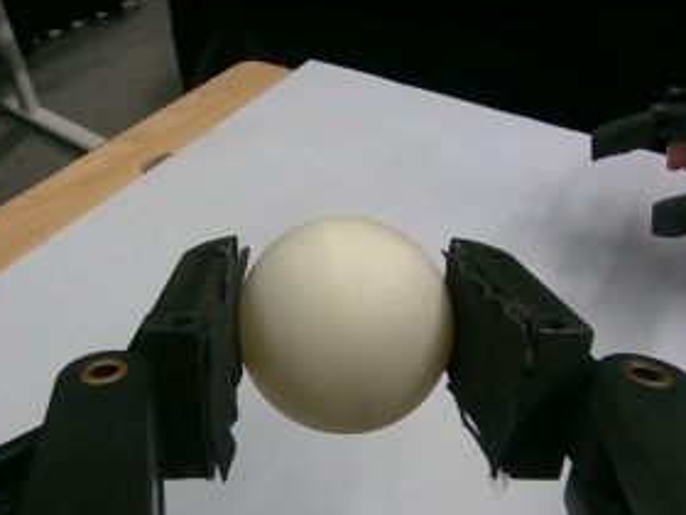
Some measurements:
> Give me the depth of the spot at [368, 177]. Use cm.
48.9
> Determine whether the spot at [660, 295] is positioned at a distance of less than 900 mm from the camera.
yes
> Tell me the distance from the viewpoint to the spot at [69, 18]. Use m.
2.233
